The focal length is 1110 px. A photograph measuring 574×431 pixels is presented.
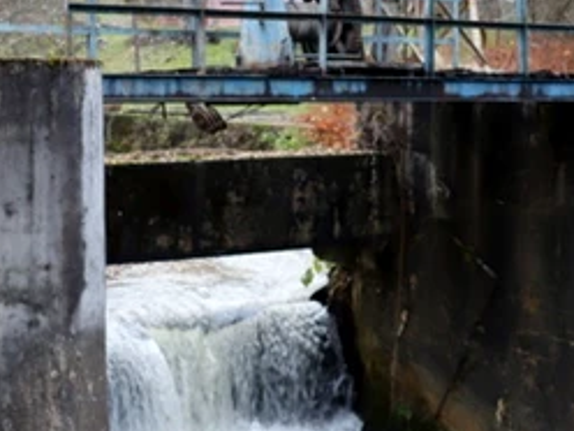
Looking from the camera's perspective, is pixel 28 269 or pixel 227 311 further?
pixel 227 311

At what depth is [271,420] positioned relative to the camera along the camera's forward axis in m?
12.7

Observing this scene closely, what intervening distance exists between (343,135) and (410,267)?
7350mm

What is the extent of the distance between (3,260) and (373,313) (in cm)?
706

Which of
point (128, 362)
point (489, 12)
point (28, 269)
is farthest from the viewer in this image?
point (489, 12)

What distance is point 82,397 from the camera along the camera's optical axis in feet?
21.7

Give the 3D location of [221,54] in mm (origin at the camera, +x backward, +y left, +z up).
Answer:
(-25715, 1547, 3707)

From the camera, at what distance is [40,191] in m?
6.47

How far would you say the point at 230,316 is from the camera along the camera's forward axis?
42.7 ft

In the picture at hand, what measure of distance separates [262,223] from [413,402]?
2.61m

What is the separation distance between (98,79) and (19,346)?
166 cm

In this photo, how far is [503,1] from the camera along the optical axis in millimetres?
26226

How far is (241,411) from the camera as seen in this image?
1265 cm

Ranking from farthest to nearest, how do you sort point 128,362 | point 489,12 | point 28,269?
point 489,12
point 128,362
point 28,269

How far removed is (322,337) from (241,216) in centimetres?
231

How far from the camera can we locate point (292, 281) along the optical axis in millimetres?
15318

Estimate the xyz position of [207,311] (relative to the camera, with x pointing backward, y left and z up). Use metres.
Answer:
(-13.05, 0.95, -1.13)

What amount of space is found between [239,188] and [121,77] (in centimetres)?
396

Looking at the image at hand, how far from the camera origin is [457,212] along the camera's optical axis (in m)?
11.8

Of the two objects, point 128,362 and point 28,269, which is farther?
point 128,362

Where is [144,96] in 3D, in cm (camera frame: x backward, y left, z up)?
(-799, 103, 86)

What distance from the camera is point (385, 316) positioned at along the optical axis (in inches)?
502
